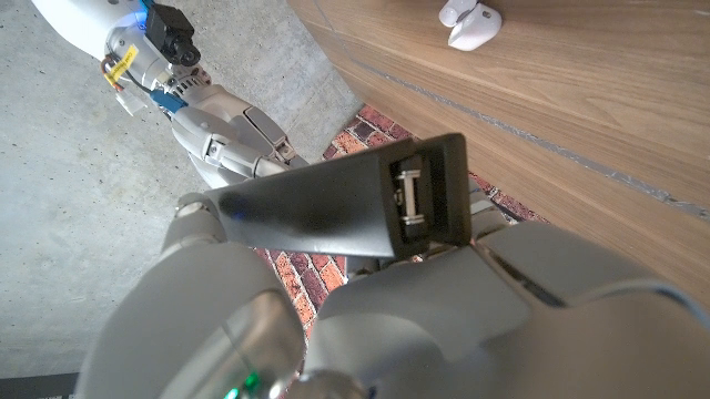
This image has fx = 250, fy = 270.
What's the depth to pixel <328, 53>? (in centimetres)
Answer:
82
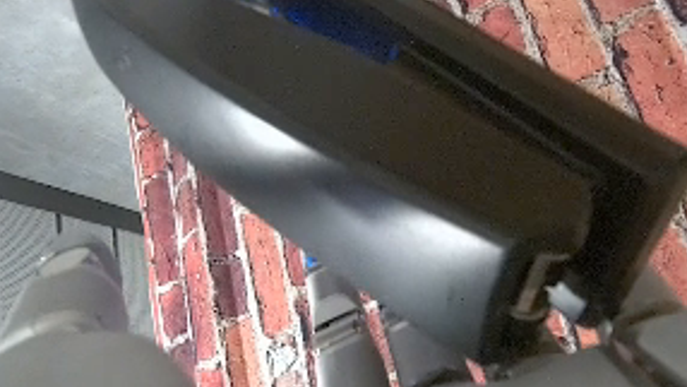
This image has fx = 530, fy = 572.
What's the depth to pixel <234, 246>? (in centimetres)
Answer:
83
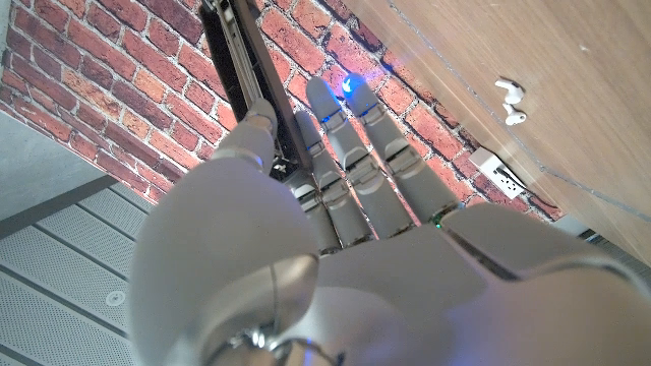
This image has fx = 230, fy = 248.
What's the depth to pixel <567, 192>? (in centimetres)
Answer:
39
